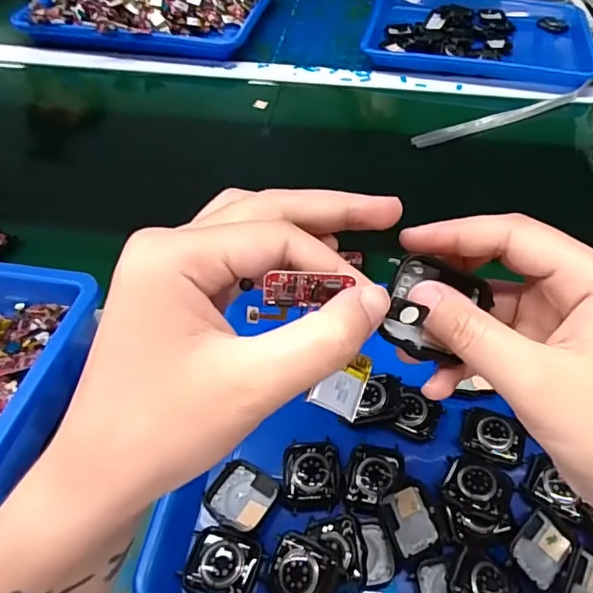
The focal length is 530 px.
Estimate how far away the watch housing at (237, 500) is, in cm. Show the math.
Opposite edges: (257, 468), (220, 525)
True size ≈ 4.3 cm
Size in pixels = sqrt((257 - 220)^2 + (525 - 468)^2) = 68 px
Depth = focal length * true size / size in pixels = 530 * 4.3 / 68 = 33.5 cm
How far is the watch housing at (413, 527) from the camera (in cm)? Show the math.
Opposite edges: (395, 490), (425, 554)
True size ≈ 4.4 cm
Size in pixels = sqrt((425 - 395)^2 + (554 - 490)^2) = 71 px
Depth = focal length * true size / size in pixels = 530 * 4.4 / 71 = 32.8 cm
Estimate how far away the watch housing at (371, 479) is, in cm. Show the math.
Opposite edges: (372, 445), (372, 514)
True size ≈ 4.4 cm
Size in pixels = 514 - 445 = 69 px
Depth = focal length * true size / size in pixels = 530 * 4.4 / 69 = 33.8 cm
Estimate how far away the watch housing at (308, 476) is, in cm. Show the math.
Opposite edges: (312, 442), (312, 511)
True size ≈ 4.4 cm
Size in pixels = 511 - 442 = 69 px
Depth = focal length * true size / size in pixels = 530 * 4.4 / 69 = 33.8 cm
